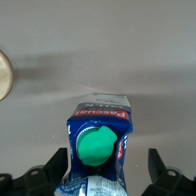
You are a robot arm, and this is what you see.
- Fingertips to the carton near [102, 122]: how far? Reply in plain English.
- The straight-line distance between the gripper tips and the carton near [102, 122] is 5.3cm.
